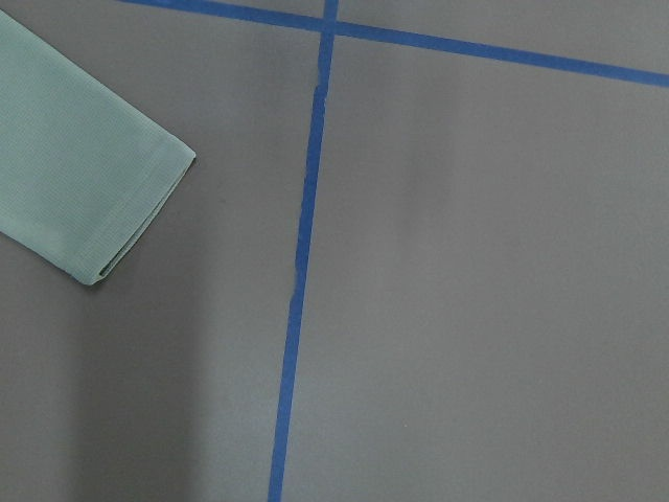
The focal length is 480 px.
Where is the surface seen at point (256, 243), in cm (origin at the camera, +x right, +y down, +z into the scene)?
(-5.9, -0.5, 36.0)

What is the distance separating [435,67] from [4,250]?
342 millimetres

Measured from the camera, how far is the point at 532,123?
14.97 inches

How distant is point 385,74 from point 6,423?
37.5cm

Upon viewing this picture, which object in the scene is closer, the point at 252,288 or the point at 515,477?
the point at 252,288

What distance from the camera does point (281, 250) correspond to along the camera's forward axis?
0.362 m

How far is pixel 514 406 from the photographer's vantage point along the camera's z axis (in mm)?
386

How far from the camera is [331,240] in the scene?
366mm

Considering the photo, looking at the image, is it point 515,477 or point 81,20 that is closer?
point 81,20

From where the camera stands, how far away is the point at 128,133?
346mm

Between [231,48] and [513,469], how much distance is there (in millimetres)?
392

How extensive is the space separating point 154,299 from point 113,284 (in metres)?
0.030

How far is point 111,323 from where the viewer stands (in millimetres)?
350

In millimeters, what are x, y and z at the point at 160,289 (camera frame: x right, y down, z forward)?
(-128, 29, 353)

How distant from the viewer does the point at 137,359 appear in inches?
13.88

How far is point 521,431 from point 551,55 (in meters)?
0.299

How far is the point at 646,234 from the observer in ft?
1.293

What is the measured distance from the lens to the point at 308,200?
36.3 centimetres

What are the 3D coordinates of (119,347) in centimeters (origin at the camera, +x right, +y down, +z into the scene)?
(-15.7, 7.1, 35.1)

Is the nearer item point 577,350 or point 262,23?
point 262,23

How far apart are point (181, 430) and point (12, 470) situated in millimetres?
121
